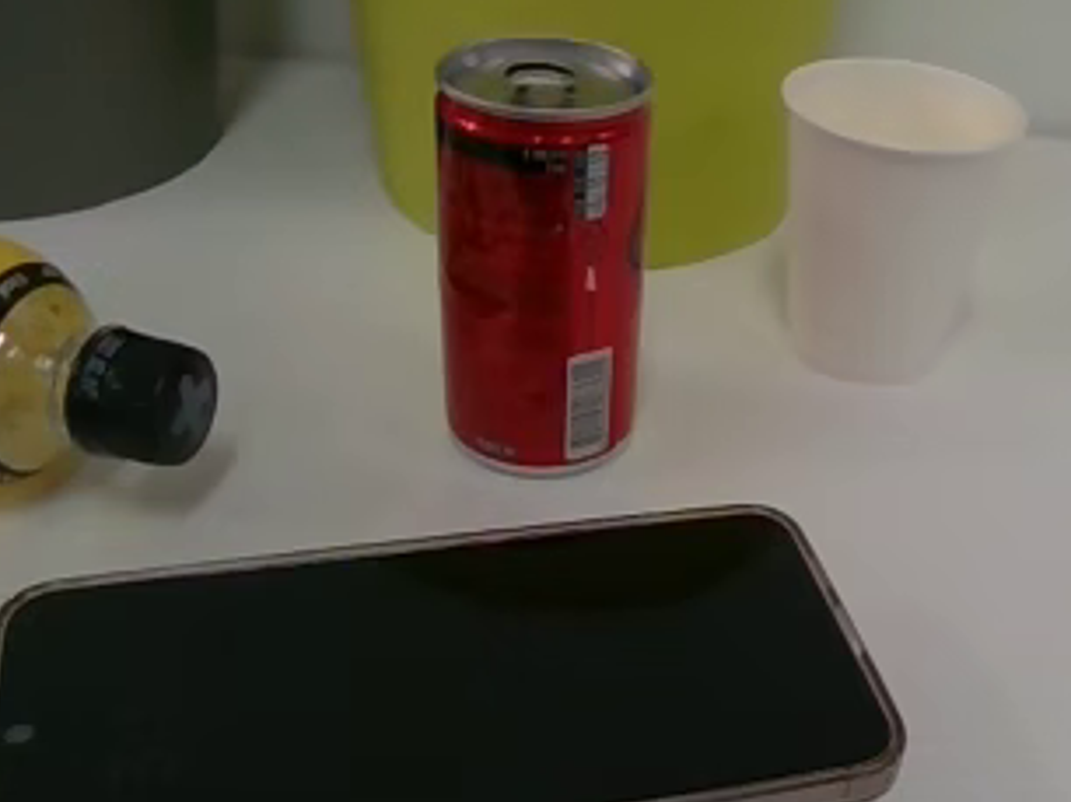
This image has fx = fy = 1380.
the white paper cup depth from viewpoint: 38 centimetres
the short red can depth from viewpoint: 32 centimetres
the black smartphone depth from viewpoint: 25 centimetres
the short red can breadth: 5 centimetres
the white paper cup aperture needed: 6 centimetres
the white paper cup tip-to-tip length: 10 centimetres
straight-line distance the white paper cup at column 883, row 187 to the short red can at column 540, row 173: 11 centimetres
